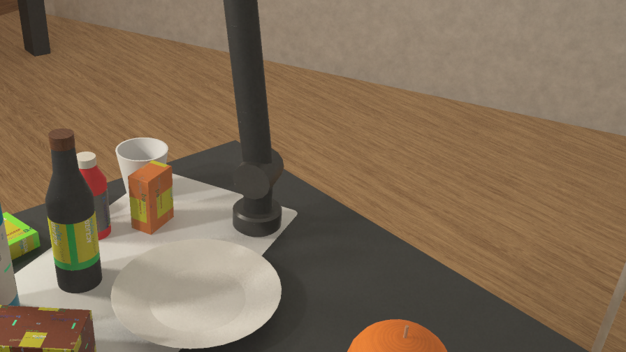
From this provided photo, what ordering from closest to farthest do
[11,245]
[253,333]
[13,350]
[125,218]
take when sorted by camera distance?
[13,350], [253,333], [11,245], [125,218]

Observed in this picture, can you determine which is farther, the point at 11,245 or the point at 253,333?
the point at 11,245

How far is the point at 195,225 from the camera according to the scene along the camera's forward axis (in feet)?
3.48

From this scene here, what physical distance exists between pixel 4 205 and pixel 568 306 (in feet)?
7.03

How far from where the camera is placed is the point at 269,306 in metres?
0.88

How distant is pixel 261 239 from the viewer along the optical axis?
104.1cm

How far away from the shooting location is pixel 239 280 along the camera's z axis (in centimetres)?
94.2

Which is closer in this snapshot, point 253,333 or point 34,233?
point 253,333

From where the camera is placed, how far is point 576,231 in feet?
8.85

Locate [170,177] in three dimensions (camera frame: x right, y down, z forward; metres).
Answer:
(-0.227, 0.003, 1.034)

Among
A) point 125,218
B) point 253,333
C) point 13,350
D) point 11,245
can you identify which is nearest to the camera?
point 13,350

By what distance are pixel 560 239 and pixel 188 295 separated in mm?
2092

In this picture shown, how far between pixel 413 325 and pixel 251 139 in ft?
1.82

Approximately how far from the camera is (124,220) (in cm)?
106.0

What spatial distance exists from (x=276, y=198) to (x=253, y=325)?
34.9 cm

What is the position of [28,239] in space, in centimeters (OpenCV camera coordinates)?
(-41.9, 9.3, 96.3)

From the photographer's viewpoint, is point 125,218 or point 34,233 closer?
point 34,233

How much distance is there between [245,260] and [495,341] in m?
0.37

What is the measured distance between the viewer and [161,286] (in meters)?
0.92

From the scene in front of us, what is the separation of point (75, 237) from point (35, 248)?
0.544ft

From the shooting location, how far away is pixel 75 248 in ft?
2.83

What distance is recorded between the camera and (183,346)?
797mm

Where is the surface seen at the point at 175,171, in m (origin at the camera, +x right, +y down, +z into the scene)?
(-0.254, -0.008, 1.209)
